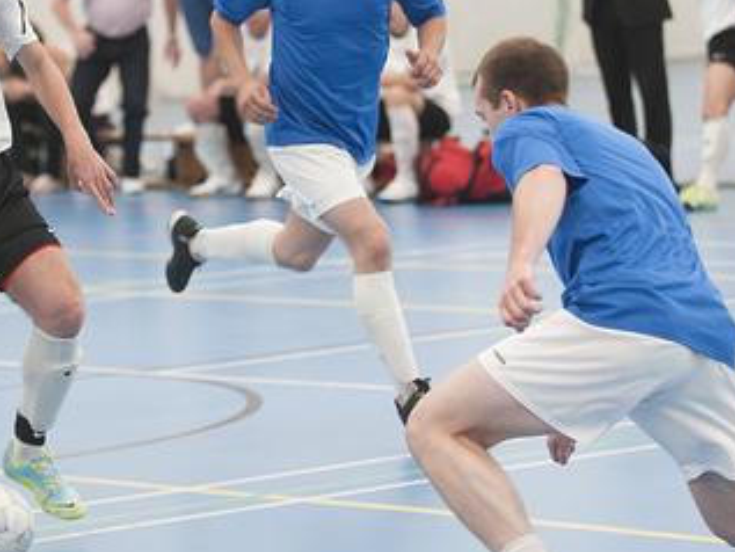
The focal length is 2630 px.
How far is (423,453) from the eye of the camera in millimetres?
6182

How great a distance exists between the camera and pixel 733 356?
6156mm

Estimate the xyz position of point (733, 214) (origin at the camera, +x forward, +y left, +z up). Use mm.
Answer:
(17014, -2366, 397)

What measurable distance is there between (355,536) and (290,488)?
85 cm

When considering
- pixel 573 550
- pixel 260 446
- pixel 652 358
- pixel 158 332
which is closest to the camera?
pixel 652 358

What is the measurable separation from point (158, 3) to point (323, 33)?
20.6 meters

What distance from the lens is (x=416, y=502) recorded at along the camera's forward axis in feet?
27.3

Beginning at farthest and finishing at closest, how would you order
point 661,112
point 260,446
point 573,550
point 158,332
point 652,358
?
point 661,112 → point 158,332 → point 260,446 → point 573,550 → point 652,358

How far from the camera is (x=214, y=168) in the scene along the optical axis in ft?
64.6

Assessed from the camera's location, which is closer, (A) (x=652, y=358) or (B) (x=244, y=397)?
(A) (x=652, y=358)

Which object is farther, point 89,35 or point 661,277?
point 89,35

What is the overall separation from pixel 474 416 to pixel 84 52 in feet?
46.7

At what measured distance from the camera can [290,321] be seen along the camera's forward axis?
42.6ft

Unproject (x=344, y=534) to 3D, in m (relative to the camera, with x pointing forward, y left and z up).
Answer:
(7.81, 0.07, -0.77)

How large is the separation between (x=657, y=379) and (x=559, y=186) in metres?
0.50

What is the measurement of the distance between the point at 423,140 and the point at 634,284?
12851mm

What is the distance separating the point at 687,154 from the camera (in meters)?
21.2

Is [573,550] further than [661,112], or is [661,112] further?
[661,112]

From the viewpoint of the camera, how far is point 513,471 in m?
8.69

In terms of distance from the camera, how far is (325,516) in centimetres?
811

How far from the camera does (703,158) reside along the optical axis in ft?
57.5

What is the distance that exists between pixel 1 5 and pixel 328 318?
5.20 metres

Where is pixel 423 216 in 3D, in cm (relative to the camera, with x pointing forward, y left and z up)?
(1783, -38, 40)
